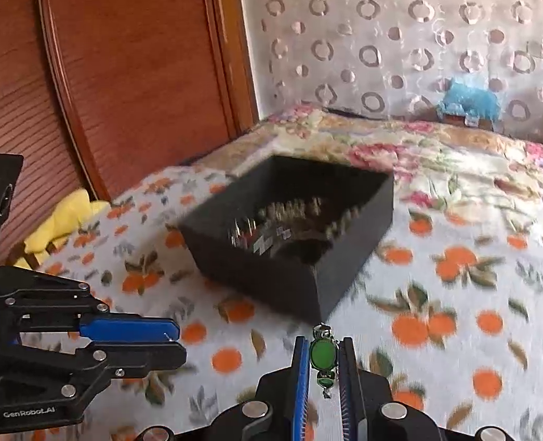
how far the spot at <100, 403> from the spot at <305, 241>
[inches] Answer in JSON. -> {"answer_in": 8.1}
how far the spot at <101, 227> from the spot at <188, 397>
[inches] Answer in JSON. -> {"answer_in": 12.1}
how far the spot at <277, 89> from the spot at <155, 192>
[inches] Answer in JSON. -> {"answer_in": 79.4}
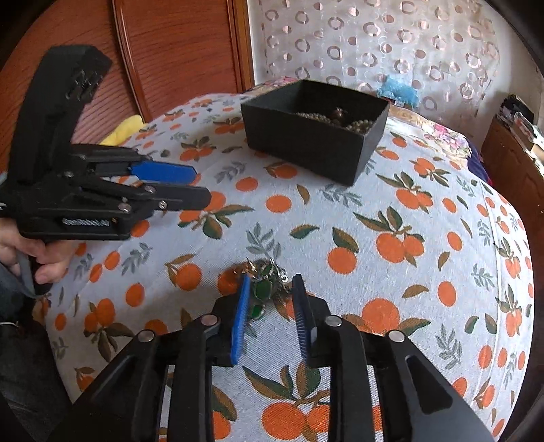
how far the spot at <298, 111> from the spot at <208, 112>
[inches] Answer in JSON. -> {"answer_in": 6.4}
how far the spot at <144, 76> from the spot at <431, 221>
[inches] Answer in JSON. -> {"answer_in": 41.0}
how far the spot at <280, 54> from the spot at <355, 295>
[inches] Answer in JSON. -> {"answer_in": 90.7}
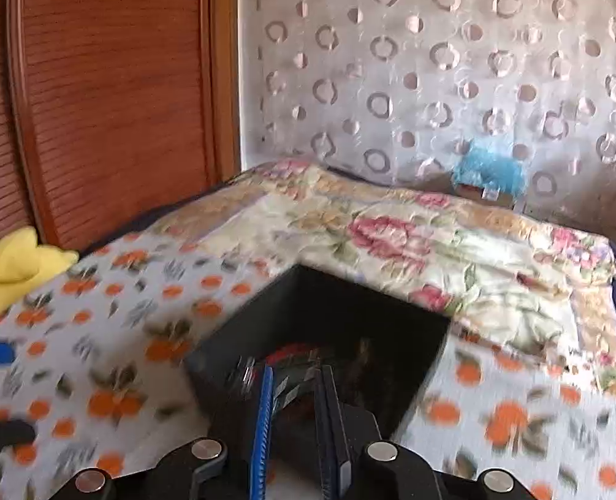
how far the spot at <515, 190> from the spot at <591, 241>
[inches] Answer in JSON. -> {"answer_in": 26.1}
how far the spot at <281, 131> from the spot at <247, 2>
[inches] Answer in JSON. -> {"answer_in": 34.2}
how far the spot at <304, 182> from the spot at <230, 274>
[inches] Answer in JSON. -> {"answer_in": 41.0}
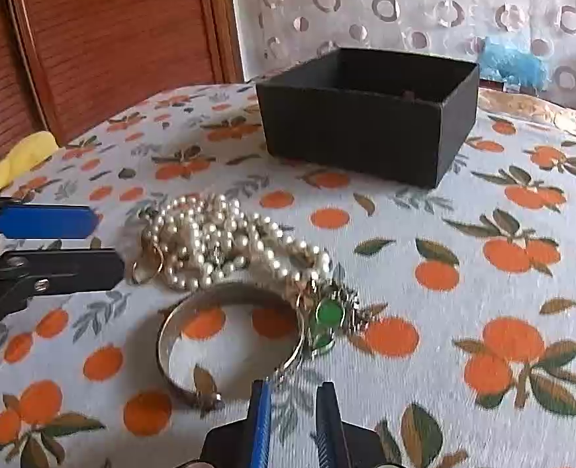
how far the spot at <32, 0> from the spot at <320, 17>
[inches] Answer in JSON. -> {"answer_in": 64.2}
how far the spot at <532, 370> from the spot at <139, 333>
[inches] Answer in JSON. -> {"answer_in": 6.7}
how far the spot at <294, 185> from the spot at <529, 324>
[inches] Answer in JSON. -> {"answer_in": 6.4}
